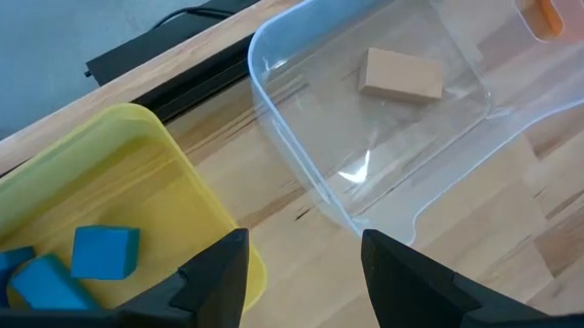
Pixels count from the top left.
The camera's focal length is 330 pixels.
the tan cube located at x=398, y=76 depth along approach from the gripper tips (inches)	6
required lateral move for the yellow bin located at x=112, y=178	left
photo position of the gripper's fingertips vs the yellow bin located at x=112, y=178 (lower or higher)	lower
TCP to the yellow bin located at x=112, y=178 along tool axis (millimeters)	118
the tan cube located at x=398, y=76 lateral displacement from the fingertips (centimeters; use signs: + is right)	8
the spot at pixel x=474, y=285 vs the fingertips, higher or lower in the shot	lower
